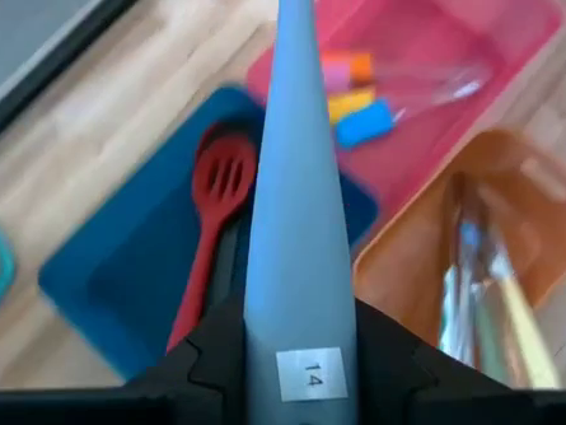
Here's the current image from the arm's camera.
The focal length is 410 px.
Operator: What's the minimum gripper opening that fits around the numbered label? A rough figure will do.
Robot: roughly 12 mm
